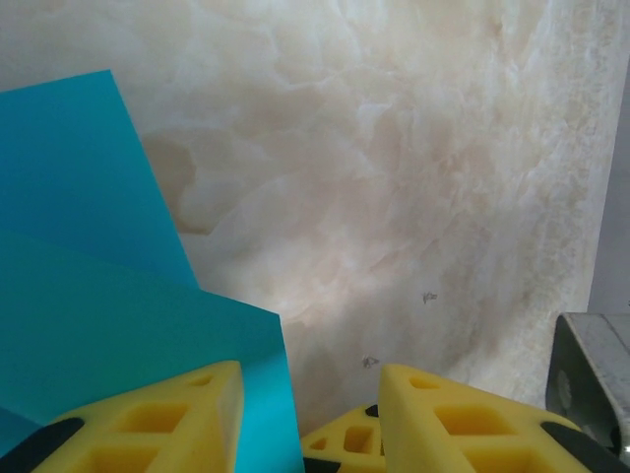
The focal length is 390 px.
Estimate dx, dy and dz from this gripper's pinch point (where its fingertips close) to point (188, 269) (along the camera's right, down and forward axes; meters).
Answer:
(-0.032, -0.027, 0.007)

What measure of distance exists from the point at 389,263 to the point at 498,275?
13.9 centimetres

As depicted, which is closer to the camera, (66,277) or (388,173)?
(66,277)

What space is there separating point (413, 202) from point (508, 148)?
11.4cm

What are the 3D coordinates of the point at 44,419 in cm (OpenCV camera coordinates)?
(-4.6, 3.1, 6.7)

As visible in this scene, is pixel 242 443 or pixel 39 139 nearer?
pixel 39 139

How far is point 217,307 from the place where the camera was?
0.278ft

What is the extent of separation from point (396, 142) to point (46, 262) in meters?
0.14

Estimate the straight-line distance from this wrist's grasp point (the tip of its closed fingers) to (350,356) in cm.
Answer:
7.8

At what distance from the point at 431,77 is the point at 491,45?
0.07 metres

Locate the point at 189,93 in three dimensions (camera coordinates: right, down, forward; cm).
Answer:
(-3.1, -3.8, 10.1)

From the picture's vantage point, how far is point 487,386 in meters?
0.30

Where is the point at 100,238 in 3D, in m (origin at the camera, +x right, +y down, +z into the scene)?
(-0.046, 0.000, 0.084)

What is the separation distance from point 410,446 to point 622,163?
62.5cm

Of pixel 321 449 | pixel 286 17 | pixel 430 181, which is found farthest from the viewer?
pixel 430 181

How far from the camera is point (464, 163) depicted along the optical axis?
0.21 metres

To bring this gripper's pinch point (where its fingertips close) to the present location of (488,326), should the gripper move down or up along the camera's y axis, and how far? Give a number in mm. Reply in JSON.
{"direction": "down", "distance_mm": 28}

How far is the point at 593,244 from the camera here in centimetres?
48.9

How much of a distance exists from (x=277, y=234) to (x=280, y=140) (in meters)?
0.03

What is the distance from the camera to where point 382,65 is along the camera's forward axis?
0.15 meters

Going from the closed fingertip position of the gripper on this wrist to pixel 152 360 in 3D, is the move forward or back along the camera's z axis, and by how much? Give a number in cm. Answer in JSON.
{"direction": "back", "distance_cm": 1.7}

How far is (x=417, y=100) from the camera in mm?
172

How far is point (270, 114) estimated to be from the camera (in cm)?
11.9

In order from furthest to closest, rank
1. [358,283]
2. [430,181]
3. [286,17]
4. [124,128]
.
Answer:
[430,181], [358,283], [286,17], [124,128]

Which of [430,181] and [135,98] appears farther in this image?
[430,181]

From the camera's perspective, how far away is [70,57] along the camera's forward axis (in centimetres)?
8.2

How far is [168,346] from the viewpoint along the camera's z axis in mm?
79
